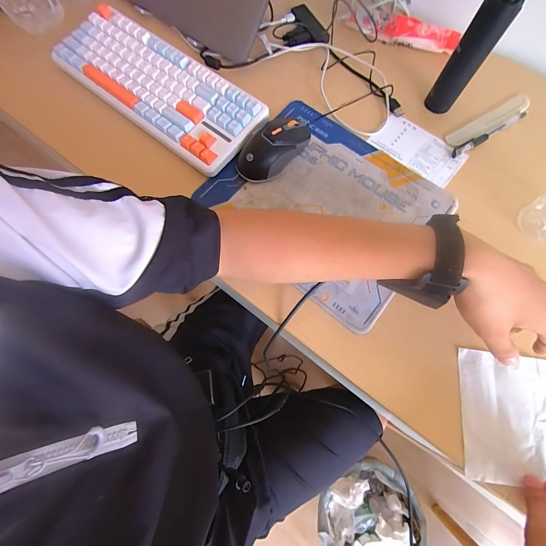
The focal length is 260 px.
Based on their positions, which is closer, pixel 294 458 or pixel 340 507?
pixel 294 458

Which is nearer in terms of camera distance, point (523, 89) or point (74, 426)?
point (74, 426)

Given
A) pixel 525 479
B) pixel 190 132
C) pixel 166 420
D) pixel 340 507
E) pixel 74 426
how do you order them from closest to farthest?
pixel 74 426 < pixel 166 420 < pixel 525 479 < pixel 190 132 < pixel 340 507

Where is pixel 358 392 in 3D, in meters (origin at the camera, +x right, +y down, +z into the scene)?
(0.144, 0.201, 0.444)

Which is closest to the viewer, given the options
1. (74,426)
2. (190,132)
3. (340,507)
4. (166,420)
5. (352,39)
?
(74,426)

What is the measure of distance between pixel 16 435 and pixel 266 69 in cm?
56.5

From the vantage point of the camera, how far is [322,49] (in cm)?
43.9

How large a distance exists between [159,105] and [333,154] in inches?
10.55

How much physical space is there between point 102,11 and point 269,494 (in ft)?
2.726

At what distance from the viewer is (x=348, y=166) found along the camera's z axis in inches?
15.41

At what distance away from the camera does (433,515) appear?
886 mm

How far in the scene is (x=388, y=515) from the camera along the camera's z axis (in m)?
0.678

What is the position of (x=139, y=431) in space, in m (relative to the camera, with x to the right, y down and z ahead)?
(-0.108, 0.128, 0.213)

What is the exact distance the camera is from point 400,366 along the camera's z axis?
0.306 meters

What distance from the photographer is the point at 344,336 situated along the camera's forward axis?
315 millimetres

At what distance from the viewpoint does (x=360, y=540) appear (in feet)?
2.123

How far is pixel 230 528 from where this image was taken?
0.362 metres

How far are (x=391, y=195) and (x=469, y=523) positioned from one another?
46.70 inches

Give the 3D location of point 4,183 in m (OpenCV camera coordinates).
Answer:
(-0.178, -0.059, 0.175)

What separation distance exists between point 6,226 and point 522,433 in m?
0.499

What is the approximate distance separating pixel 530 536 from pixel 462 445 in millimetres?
72

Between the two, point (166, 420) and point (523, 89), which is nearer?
point (166, 420)

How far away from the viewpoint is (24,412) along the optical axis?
16.2 centimetres
